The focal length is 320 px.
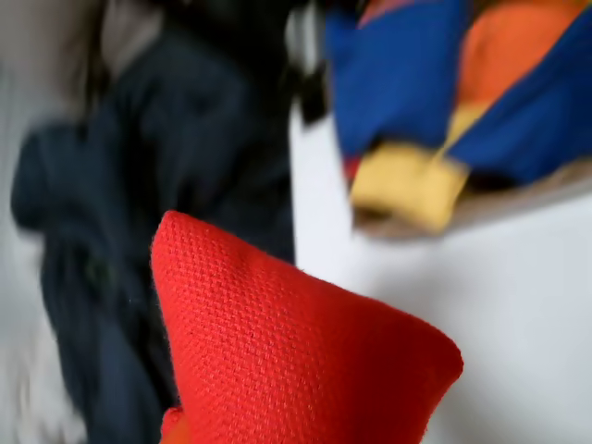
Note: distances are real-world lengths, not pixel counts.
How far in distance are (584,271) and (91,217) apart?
59.5 cm

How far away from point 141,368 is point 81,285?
0.303m

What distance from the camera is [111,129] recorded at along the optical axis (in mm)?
532

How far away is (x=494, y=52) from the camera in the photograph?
170mm

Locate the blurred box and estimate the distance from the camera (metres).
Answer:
(541, 192), 0.167 metres

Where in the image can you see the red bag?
(296, 362)

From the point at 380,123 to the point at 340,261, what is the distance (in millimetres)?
135

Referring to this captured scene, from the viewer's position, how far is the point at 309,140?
314 mm

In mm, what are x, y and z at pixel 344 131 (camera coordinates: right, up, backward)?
(30, 57, -194)

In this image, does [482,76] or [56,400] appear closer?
[482,76]

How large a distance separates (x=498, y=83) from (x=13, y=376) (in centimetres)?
130.1

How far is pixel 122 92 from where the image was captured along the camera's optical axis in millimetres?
552

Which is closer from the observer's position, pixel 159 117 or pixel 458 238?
pixel 458 238

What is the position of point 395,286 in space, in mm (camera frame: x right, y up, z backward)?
(79, -46, -250)

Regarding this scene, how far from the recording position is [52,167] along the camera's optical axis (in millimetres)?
528

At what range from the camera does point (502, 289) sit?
209mm

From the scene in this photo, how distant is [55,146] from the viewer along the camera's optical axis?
532mm

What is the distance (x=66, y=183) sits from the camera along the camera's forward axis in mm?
518

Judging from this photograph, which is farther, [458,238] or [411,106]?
[458,238]
